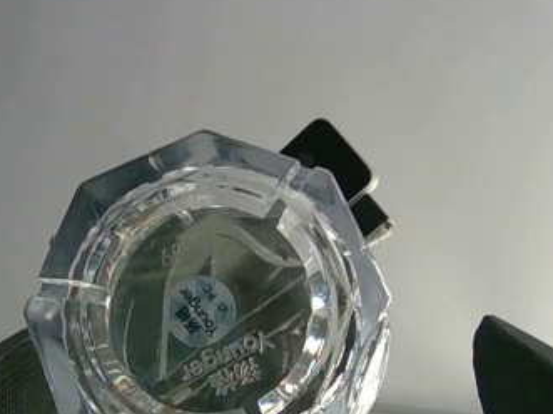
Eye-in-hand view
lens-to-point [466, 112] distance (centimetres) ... 65.0
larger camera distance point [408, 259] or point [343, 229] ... point [408, 259]
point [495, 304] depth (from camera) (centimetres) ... 78.4
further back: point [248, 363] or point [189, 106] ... point [189, 106]
